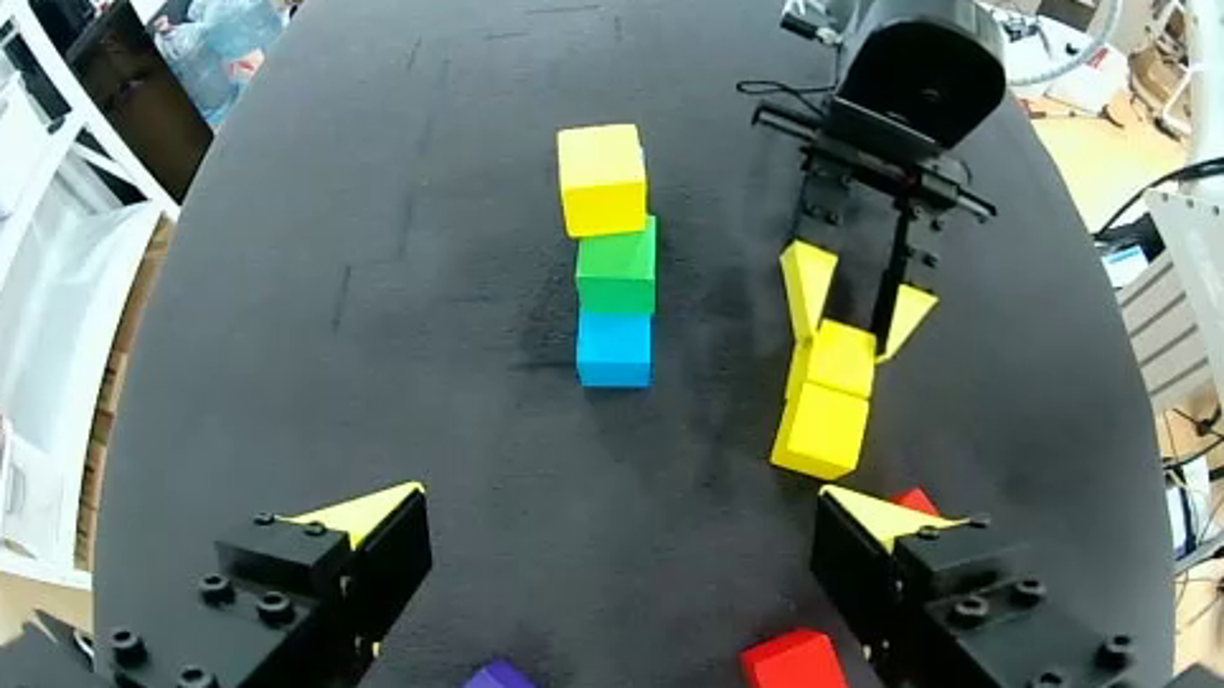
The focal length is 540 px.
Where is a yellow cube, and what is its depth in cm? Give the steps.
Position in the image: (603, 158)
Endpoints: (596, 128), (608, 232)
Apparent size = √((608 - 596)² + (232 - 128)²) = 105 px
Physical size ≈ 4.0 cm
Depth = focal length × physical size / apparent size = 540 × 4.0 / 105 = 20.6 cm
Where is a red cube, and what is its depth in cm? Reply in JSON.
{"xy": [793, 674], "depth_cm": 15.3}
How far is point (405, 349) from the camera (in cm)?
25.4
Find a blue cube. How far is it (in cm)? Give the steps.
Position in the image: (613, 344)
Endpoints: (577, 349), (651, 349)
Apparent size = 651 - 577 = 74 px
Physical size ≈ 3.0 cm
Depth = focal length × physical size / apparent size = 540 × 3.0 / 74 = 21.9 cm
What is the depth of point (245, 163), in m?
0.330
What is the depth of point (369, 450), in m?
0.228
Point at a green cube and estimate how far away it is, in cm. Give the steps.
Position in the image: (613, 262)
Endpoints: (617, 234), (617, 313)
Apparent size = 313 - 234 = 79 px
Physical size ≈ 3.2 cm
Depth = focal length × physical size / apparent size = 540 × 3.2 / 79 = 21.9 cm
